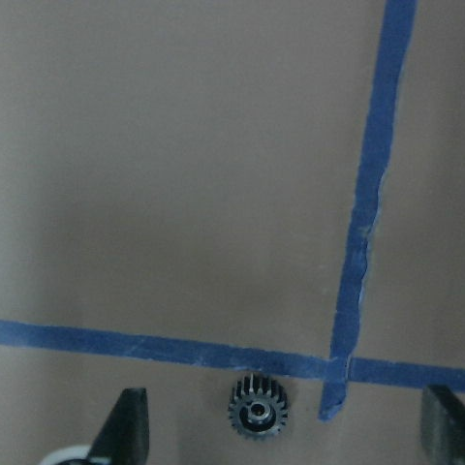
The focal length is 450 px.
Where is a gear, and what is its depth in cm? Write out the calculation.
Pixel: (258, 404)
Edge pixels: (258, 375), (258, 438)
Apparent size = 438 − 375 = 63 px
Physical size ≈ 2.3 cm
Depth = focal length × physical size / apparent size = 450 × 2.3 / 63 = 16.4 cm
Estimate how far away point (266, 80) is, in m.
0.151
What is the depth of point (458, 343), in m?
0.166
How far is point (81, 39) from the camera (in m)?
0.150
